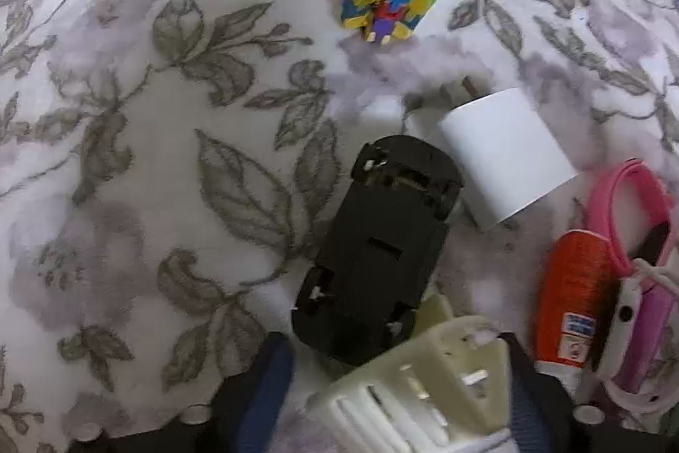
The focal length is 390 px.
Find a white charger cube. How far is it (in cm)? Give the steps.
Location: (506, 167)
Edge pixels: (466, 102), (531, 205)
Size in pixels = √((531 - 466)² + (205 - 102)²) = 122 px
Real size ≈ 4.2 cm
Depth = focal length · real size / size in pixels = 390 · 4.2 / 122 = 13.4 cm
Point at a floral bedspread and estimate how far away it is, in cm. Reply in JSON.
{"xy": [75, 135], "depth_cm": 12.1}
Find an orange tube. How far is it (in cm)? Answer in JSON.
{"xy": [576, 299], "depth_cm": 13.1}
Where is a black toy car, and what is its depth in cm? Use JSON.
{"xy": [377, 255], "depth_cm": 11.3}
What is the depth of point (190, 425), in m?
0.07
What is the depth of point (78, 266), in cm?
11.3
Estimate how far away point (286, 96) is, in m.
0.14
